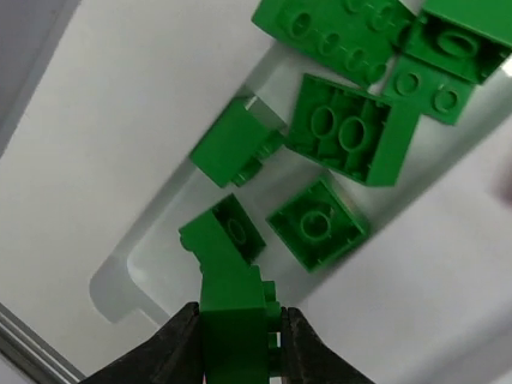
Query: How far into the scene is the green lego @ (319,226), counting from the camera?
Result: 205 millimeters.
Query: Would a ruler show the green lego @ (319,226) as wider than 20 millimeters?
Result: Yes.
